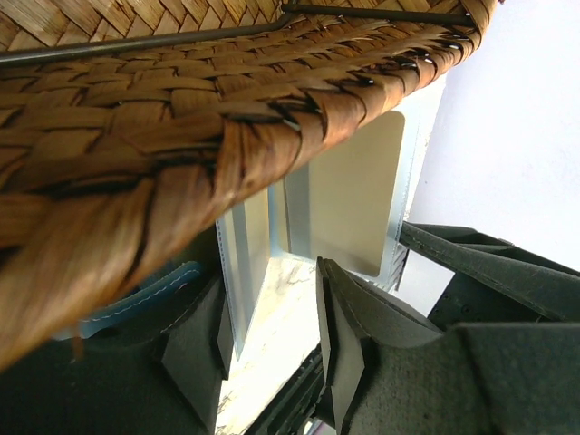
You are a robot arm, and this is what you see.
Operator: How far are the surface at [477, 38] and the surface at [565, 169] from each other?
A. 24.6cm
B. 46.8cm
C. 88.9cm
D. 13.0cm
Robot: B
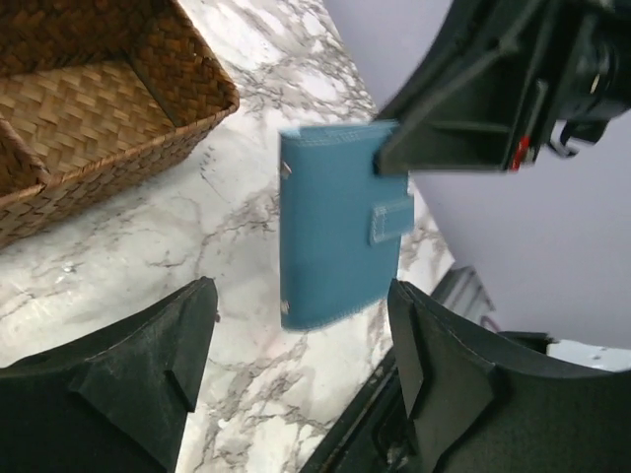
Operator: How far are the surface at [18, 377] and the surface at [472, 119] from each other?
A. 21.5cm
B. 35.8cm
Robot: A
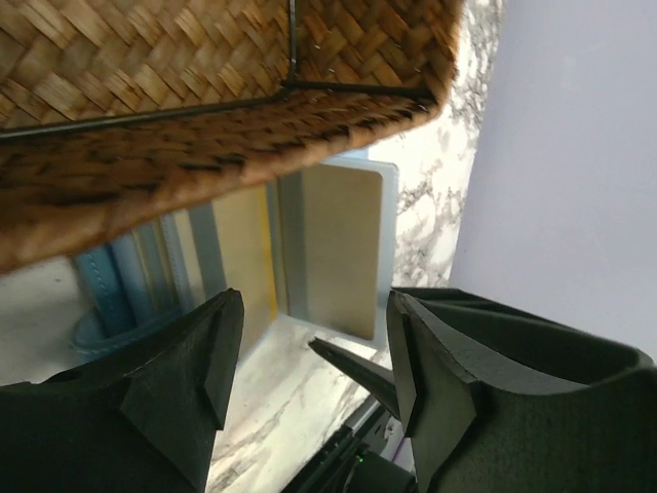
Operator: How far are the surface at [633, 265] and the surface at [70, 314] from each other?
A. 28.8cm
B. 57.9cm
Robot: B
